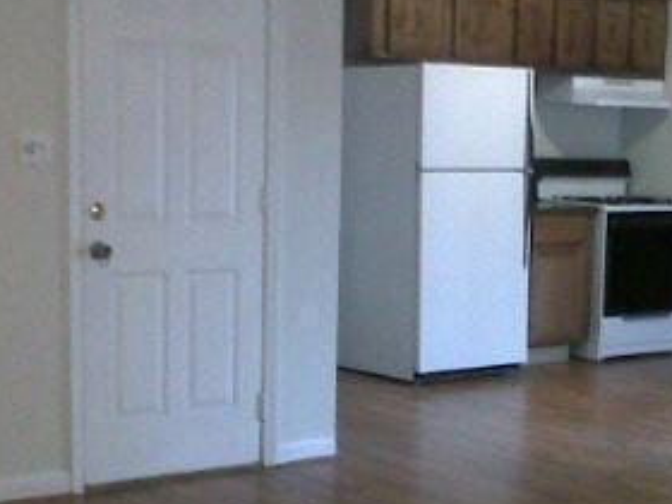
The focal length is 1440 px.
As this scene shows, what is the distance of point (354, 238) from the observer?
315 inches

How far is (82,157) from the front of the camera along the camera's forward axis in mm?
5326

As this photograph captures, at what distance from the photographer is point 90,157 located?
17.5ft

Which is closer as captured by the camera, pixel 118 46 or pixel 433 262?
pixel 118 46

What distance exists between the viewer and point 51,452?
17.5 ft

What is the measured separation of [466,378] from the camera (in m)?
7.91

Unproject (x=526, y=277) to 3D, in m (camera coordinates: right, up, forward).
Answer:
(1.08, -0.14, 8.09)

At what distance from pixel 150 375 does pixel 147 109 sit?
100 cm

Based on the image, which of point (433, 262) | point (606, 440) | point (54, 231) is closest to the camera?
point (54, 231)

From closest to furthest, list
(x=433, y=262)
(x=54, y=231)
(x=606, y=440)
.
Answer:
(x=54, y=231) → (x=606, y=440) → (x=433, y=262)

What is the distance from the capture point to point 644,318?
8.72 meters

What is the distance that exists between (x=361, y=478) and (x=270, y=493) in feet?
1.34

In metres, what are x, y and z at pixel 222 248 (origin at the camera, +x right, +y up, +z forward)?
(-0.44, 0.01, 5.69)

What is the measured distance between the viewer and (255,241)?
18.9 feet

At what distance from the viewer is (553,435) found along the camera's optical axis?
6481 mm

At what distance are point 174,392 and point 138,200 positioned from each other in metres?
0.76

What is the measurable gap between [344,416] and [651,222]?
2829 millimetres

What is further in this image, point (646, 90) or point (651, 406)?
point (646, 90)

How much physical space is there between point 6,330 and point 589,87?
4.60 meters

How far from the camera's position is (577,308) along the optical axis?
28.0ft

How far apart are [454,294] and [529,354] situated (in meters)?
0.97

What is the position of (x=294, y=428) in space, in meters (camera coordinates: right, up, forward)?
(-0.17, -0.73, 5.93)
